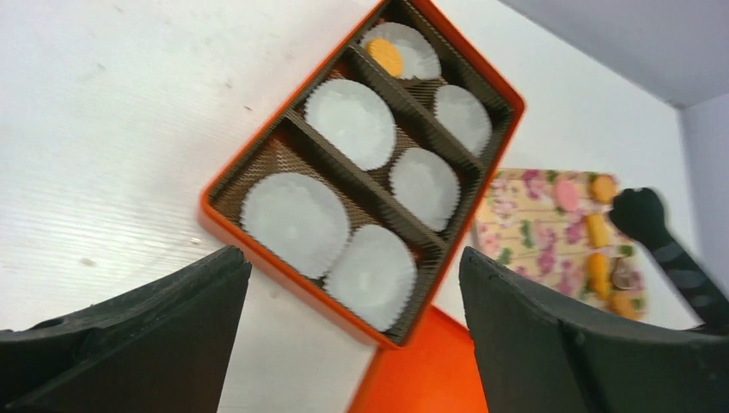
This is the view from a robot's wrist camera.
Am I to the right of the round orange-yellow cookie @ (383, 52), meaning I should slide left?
No.
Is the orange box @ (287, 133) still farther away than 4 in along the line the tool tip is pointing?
Yes.
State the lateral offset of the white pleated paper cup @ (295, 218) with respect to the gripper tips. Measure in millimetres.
Left: 56 mm.
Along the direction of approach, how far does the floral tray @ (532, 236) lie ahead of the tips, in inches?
7.5 in.
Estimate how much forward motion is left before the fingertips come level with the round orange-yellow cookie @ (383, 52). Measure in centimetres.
30.6 cm.
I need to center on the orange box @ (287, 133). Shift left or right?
Left.
